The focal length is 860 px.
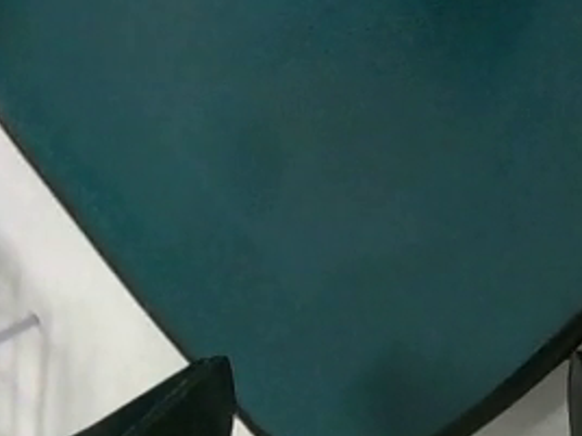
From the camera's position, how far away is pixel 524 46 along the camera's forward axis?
0.454 feet

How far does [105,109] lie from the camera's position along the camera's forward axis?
224 mm

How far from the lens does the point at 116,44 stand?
21.5 centimetres

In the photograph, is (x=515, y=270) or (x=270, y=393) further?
(x=270, y=393)

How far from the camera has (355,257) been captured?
0.581ft

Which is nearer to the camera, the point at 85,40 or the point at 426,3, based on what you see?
the point at 426,3

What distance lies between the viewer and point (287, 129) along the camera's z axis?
182 millimetres

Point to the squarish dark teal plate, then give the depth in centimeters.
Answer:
(426,18), 15.1 centimeters

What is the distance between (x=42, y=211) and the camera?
0.923 feet

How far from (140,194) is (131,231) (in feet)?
0.038

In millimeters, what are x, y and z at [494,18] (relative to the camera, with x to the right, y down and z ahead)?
(34, -33, 141)

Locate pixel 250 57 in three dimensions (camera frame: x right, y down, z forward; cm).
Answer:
(-0.8, -3.3, 18.5)

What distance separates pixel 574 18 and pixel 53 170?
0.158 m

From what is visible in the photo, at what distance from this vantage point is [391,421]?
0.180 meters

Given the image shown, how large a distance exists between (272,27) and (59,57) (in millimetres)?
76

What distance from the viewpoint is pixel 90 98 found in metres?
0.227

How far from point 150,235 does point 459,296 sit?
3.63 inches

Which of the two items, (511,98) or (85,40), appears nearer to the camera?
(511,98)
